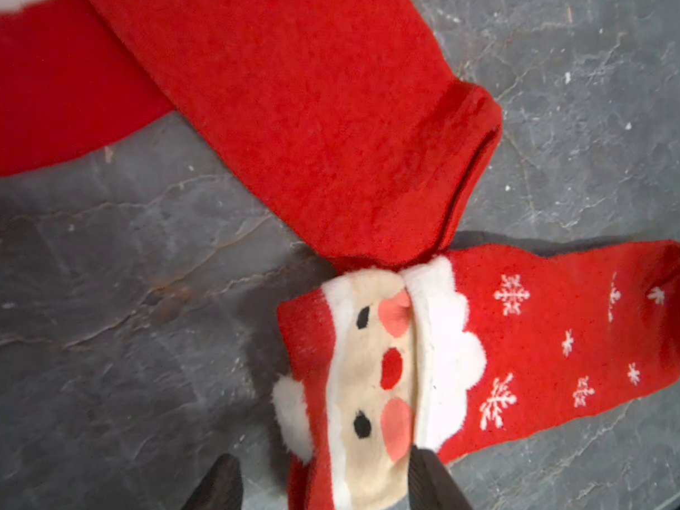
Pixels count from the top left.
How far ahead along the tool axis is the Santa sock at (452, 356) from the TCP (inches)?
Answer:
1.7 in
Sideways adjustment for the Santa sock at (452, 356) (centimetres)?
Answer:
4.6 cm right
